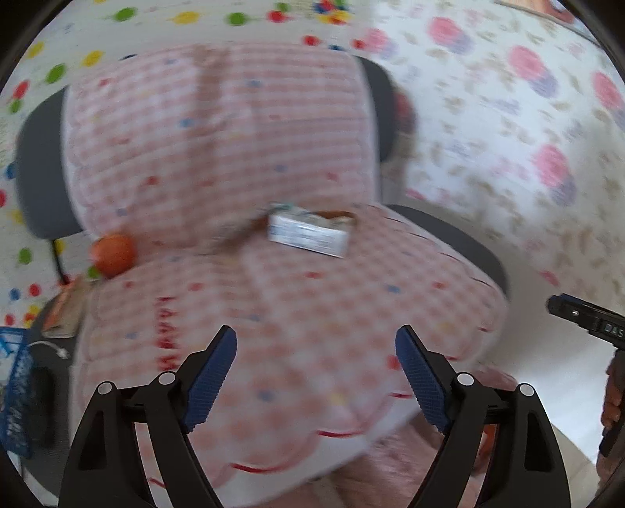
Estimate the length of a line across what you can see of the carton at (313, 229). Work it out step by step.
Actual size ≈ 12.0 cm
Opposite edges: (268, 220), (349, 236)
Apparent size = √((349 - 268)² + (236 - 220)²) = 83 px
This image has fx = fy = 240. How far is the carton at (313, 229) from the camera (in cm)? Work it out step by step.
Distance from the camera = focal length · actual size / apparent size = 240 · 12.0 / 83 = 34.7 cm
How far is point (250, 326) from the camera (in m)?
0.227
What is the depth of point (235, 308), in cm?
24.2
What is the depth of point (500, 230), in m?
0.510
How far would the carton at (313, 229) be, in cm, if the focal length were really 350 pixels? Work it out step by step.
Distance from the camera = focal length · actual size / apparent size = 350 · 12.0 / 83 = 50.6 cm
